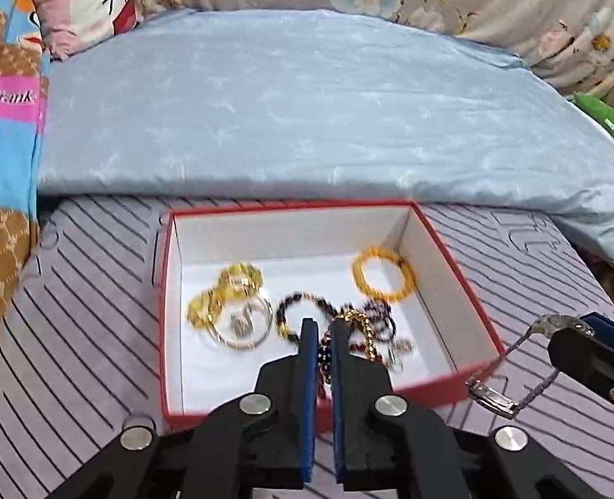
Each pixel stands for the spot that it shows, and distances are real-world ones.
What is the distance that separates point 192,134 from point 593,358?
0.470 metres

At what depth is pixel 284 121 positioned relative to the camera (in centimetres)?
51.4

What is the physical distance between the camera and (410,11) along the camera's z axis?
0.992 meters

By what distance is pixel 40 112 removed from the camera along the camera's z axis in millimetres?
441

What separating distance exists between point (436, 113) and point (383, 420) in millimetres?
648

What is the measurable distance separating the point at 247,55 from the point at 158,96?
26.6cm

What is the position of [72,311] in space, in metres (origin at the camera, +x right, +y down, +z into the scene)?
(-0.209, 0.057, 0.296)

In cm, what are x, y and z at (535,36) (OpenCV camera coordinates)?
(73.8, -68.6, 95.5)

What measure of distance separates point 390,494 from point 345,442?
20.6cm

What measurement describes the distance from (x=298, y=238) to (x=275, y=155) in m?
0.136

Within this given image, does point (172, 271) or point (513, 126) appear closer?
point (172, 271)

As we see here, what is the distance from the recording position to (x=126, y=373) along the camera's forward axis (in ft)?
0.878

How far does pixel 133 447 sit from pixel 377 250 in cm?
34.7

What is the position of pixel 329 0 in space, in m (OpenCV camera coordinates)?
(0.061, -0.726, 0.965)

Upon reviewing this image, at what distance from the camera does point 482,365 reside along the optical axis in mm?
234

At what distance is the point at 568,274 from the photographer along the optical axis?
407mm

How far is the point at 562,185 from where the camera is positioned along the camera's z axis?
1.662ft

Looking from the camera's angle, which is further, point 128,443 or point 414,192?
point 414,192

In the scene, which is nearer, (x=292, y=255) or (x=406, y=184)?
(x=292, y=255)

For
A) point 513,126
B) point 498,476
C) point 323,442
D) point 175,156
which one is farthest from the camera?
point 513,126

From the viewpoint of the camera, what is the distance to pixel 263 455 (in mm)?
70

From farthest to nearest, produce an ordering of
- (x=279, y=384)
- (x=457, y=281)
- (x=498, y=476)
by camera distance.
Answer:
(x=457, y=281) > (x=279, y=384) > (x=498, y=476)

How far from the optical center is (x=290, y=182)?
42.4 cm
